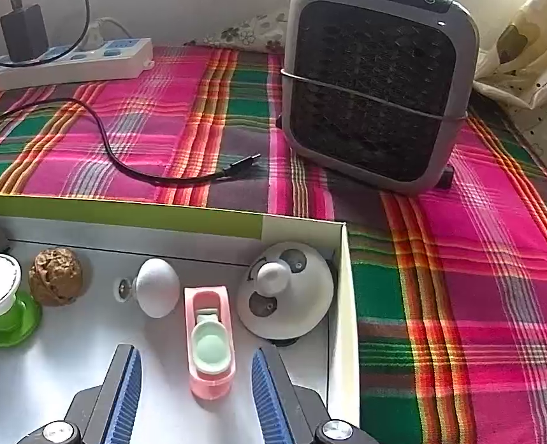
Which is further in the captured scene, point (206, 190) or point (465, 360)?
point (206, 190)

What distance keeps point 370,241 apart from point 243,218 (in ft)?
0.279

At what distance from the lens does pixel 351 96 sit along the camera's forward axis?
225 mm

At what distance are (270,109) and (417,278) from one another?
202mm

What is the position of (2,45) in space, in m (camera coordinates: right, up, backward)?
(-0.423, 0.309, -0.485)

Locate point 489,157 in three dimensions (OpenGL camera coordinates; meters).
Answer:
(0.207, 0.063, -0.328)

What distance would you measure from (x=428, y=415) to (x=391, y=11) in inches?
7.85

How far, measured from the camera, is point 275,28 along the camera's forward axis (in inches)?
17.19

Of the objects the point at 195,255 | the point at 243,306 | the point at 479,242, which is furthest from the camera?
the point at 479,242

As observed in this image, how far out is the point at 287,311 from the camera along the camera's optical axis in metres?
0.161

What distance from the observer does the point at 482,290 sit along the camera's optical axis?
0.205 meters

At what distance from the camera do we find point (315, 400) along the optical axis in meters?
0.092

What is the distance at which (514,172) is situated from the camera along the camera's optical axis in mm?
316

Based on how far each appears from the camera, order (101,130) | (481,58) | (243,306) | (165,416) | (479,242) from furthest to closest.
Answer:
(481,58) > (101,130) > (479,242) > (243,306) > (165,416)

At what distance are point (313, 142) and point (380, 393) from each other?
160mm

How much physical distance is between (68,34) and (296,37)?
1.452 ft

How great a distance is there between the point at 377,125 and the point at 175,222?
0.440 feet

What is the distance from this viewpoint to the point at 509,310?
0.647 ft

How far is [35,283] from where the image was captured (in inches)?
5.97

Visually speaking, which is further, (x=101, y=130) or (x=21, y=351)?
(x=101, y=130)

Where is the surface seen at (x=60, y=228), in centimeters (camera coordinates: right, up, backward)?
(-11.0, -0.2, -18.4)

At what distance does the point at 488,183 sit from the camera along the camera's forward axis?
0.293 metres

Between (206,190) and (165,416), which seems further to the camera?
(206,190)
